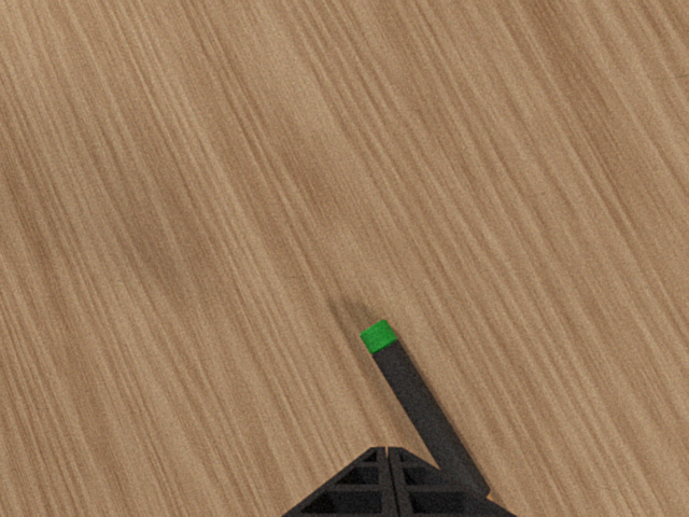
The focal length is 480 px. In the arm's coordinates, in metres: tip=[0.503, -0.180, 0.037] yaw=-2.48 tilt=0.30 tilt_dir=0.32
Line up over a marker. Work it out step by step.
Marker: pixel (422, 407)
Where the gripper would land: (410, 414)
Error right in the picture ~ 0.004 m
Error up in the picture ~ 0.003 m
Picture right, in the arm's axes = (cos(yaw), sin(yaw)) = (cos(-2.48), sin(-2.48)) = (-0.789, -0.614)
Picture up, in the arm's axes = (-sin(yaw), cos(yaw)) = (0.614, -0.789)
Move = error right * picture right + error up * picture up = 0.004 * (-0.789, -0.614) + 0.003 * (0.614, -0.789) = (-0.001, -0.005) m
New position = tip + move = (0.503, -0.180) + (-0.001, -0.005) = (0.502, -0.185) m
Length of the move = sqrt((-0.001)**2 + (-0.005)**2) = 0.005 m
Lined up to begin with (within 0.02 m)? 0.005 < 0.02, so yes
